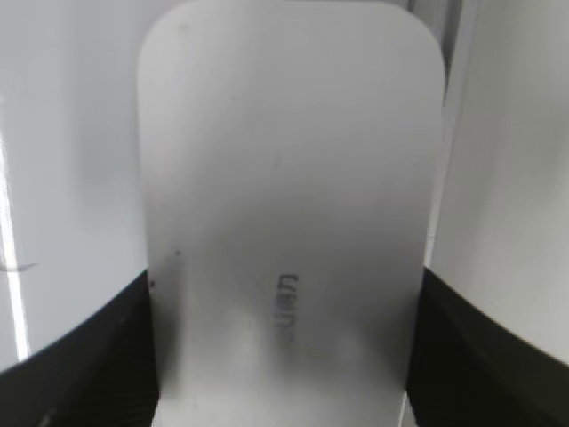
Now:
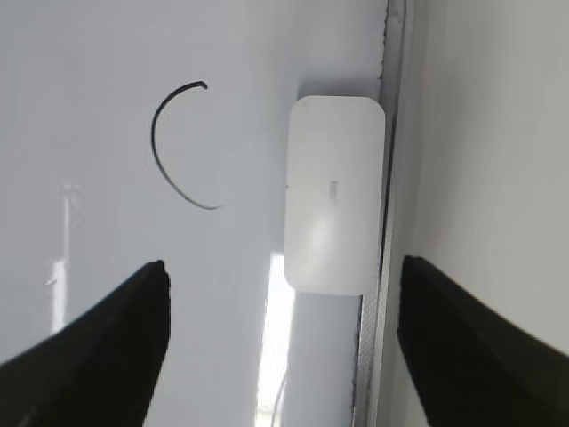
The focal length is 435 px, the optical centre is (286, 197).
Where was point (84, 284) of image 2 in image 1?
out of view
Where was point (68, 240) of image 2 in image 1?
out of view
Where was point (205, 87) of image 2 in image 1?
out of view
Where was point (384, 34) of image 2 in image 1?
out of view
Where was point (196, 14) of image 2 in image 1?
out of view
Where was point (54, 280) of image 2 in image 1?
out of view
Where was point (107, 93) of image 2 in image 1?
out of view
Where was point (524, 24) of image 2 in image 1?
out of view
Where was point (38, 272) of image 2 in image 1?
out of view
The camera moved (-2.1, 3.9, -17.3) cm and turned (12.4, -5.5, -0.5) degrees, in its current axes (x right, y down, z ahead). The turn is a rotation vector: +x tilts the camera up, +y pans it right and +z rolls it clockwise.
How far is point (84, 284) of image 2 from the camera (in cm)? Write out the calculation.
Match in image 1: out of view, so can't triangulate
Estimated depth ≈ 33.1 cm
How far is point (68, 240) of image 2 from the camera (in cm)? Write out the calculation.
Match in image 1: out of view, so can't triangulate
Estimated depth ≈ 32.8 cm
